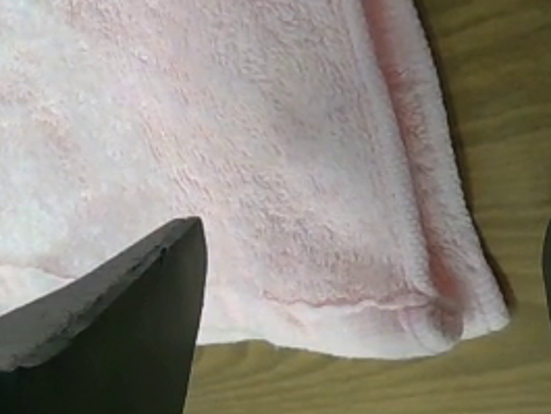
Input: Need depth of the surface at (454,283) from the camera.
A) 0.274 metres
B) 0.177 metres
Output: B)
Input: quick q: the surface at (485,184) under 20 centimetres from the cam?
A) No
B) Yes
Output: B)
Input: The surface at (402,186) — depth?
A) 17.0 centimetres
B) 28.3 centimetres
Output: A)
